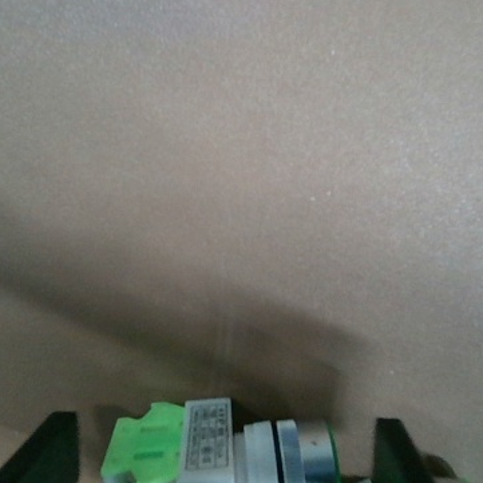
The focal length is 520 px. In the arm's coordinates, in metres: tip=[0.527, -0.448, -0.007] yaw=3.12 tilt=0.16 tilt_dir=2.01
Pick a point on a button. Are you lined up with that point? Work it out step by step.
Button: at (216, 476)
Where the gripper would land: (227, 449)
Offset right in the image ≈ -0.003 m
Offset up in the image ≈ 0.017 m, after correcting for the viewing angle (in raw pixels, the point is below the landing spot)
Image right, in the arm's axes = (cos(yaw), sin(yaw)) = (cos(3.12), sin(3.12)) = (-1.000, 0.022)
Image up, in the arm's axes = (-sin(yaw), cos(yaw)) = (-0.022, -1.000)
Move = offset right × image right + offset up × image up = -0.003 × (-1.000, 0.022) + 0.017 × (-0.022, -1.000) = (0.003, -0.017) m
New position = tip + move = (0.527, -0.448) + (0.003, -0.017) = (0.530, -0.465) m
Length of the move = √(0.003² + (-0.017)²) = 0.017 m
Lined up (within 0.02 m)? 0.017 < 0.02, so yes
